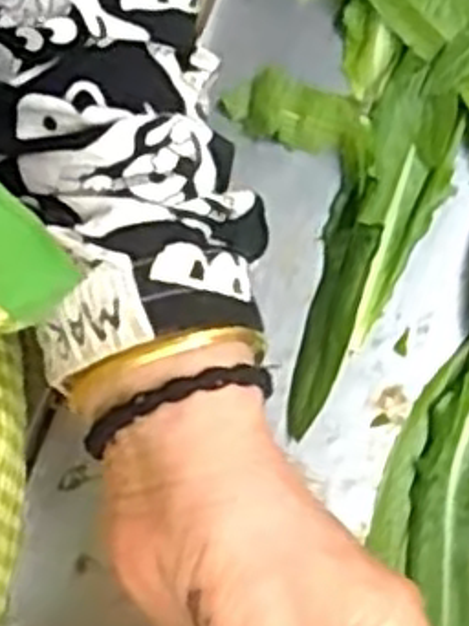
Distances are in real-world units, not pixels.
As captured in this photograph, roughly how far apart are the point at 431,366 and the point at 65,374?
0.648 ft

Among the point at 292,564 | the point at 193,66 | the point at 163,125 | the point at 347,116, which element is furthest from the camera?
the point at 347,116

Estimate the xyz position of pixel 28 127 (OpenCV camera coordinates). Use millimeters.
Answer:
(-61, -56, 330)

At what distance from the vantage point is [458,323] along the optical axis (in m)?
0.480

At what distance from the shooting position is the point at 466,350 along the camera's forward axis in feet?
1.552

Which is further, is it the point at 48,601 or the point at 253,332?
the point at 48,601

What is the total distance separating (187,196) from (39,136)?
0.050 metres

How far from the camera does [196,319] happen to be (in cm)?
31.9

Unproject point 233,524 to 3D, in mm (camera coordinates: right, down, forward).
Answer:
(0, 59, 295)

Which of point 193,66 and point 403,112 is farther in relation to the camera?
point 403,112

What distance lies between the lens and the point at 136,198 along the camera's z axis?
320 millimetres

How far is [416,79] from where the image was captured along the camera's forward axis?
0.488 meters

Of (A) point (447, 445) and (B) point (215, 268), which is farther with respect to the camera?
(A) point (447, 445)

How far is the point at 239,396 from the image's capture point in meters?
0.314

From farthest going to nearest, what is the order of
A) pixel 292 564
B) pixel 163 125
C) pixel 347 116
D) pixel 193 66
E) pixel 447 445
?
pixel 347 116
pixel 447 445
pixel 193 66
pixel 163 125
pixel 292 564

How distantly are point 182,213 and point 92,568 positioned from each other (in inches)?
8.28

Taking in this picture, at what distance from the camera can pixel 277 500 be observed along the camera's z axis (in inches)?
11.91

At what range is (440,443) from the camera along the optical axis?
460mm

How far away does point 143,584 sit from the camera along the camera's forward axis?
321 millimetres

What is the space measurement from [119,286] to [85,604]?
7.99 inches

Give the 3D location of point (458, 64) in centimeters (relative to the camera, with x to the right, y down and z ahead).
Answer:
(10.3, -11.4, 48.4)

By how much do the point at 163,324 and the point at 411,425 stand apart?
0.190 m

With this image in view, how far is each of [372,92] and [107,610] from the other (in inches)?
10.38
